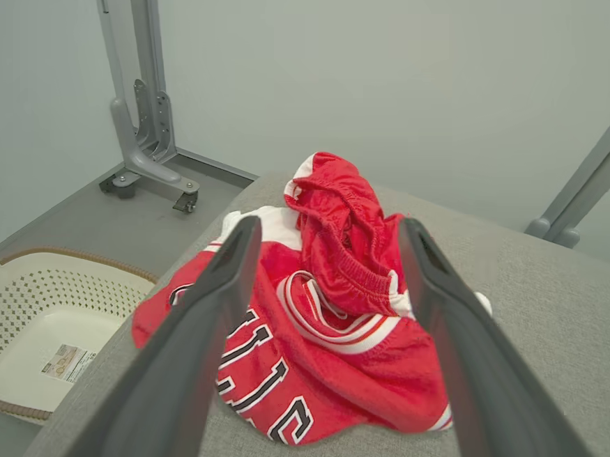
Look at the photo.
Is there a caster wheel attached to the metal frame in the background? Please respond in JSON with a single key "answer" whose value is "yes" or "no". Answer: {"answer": "yes"}
Depth estimate for the point at [90, 12], please. A rough figure will do. Say it as you would aloud. Answer: Twenty-six inches.
For the log: distance between the cream perforated laundry basket at [18, 324] and the point at [401, 327]? A rough figure will do. Say it as you would aloud. Answer: Twenty-seven inches.
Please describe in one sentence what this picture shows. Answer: Two dark gripper fingers extend over crumpled red and white clothing on a grey surface, with a cream perforated basket to the left and a pale panel behind.
